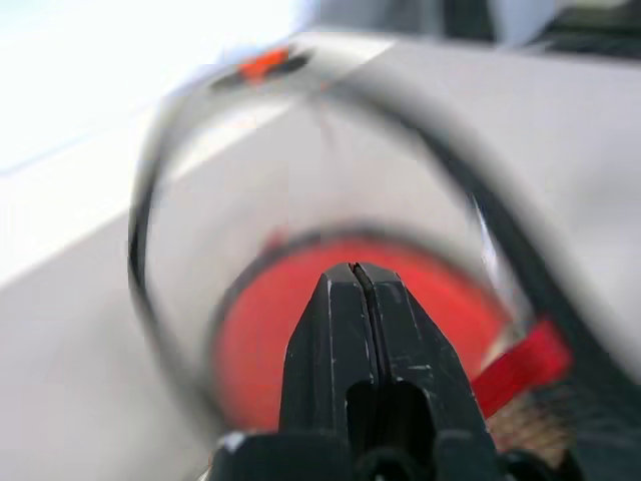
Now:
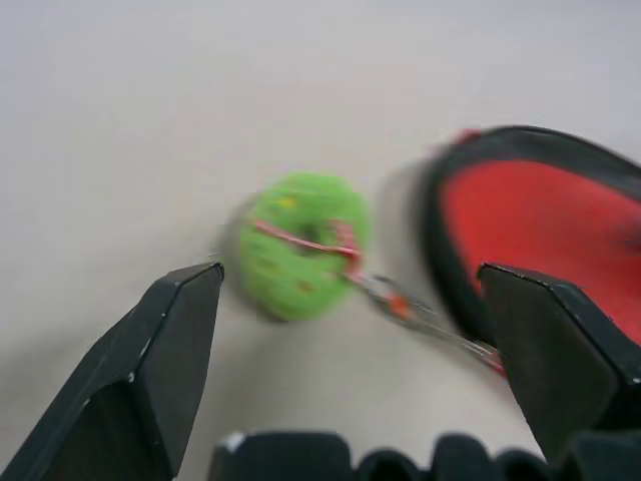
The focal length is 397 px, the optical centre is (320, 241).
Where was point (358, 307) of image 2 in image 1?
out of view
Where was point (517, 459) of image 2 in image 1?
on the gripper
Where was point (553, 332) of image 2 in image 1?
on the gripper
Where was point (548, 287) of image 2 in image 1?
on the gripper
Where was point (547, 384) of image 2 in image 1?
on the gripper
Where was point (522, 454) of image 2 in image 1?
on the gripper
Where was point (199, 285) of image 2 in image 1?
on the gripper
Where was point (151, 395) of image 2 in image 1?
on the gripper
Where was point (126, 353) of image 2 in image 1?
on the gripper
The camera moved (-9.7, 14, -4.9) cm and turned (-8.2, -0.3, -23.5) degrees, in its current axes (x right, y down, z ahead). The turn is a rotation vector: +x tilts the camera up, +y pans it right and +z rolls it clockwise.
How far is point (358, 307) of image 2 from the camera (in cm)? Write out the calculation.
In image 1: out of view, so can't triangulate
Estimated depth ≈ 16.7 cm
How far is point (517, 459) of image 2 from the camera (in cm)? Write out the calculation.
In image 1: it moves with the camera, so can't triangulate
Estimated depth ≈ 5.7 cm
